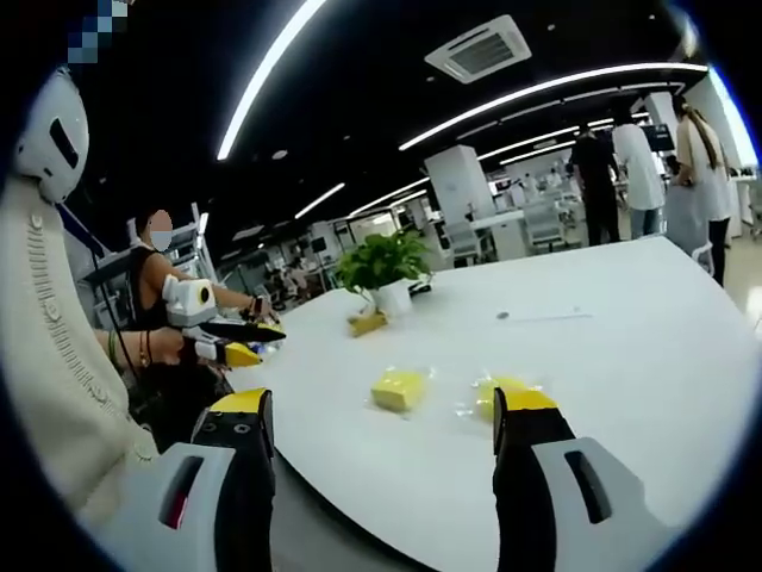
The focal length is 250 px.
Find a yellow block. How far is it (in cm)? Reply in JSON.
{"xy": [398, 392], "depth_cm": 42.9}
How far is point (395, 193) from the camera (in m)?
5.48
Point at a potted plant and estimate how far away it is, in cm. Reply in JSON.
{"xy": [376, 267], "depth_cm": 85.5}
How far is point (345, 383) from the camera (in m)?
0.60
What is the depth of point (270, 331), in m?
0.35
